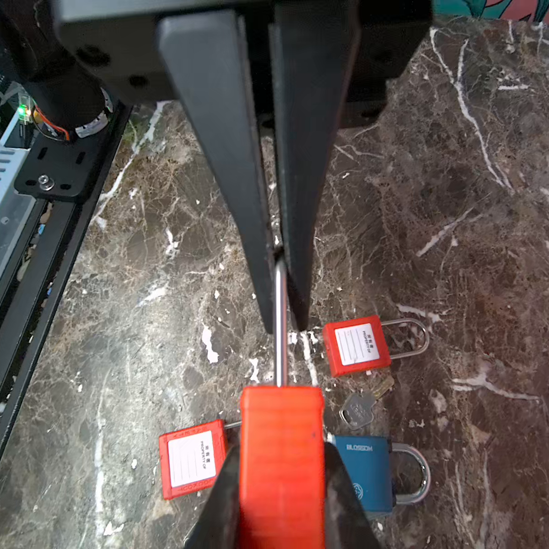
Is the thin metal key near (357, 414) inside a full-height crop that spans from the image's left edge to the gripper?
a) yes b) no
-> b)
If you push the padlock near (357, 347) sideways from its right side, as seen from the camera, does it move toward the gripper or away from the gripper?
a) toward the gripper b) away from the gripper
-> a)
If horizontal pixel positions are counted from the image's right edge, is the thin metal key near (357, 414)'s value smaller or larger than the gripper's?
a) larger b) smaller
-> b)
